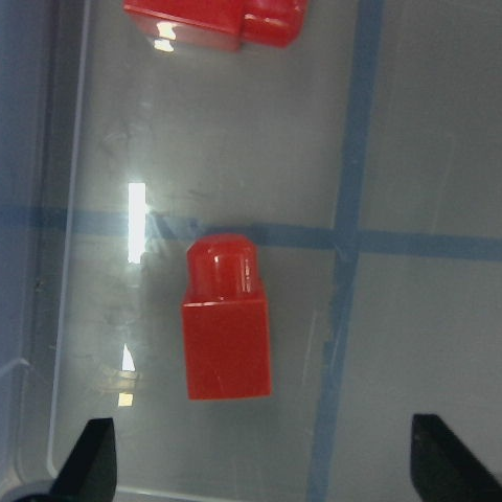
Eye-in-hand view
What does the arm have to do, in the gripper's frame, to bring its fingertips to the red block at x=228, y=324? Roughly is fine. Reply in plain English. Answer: Looks like 0.01 m left, 0.03 m up and 0.01 m forward.
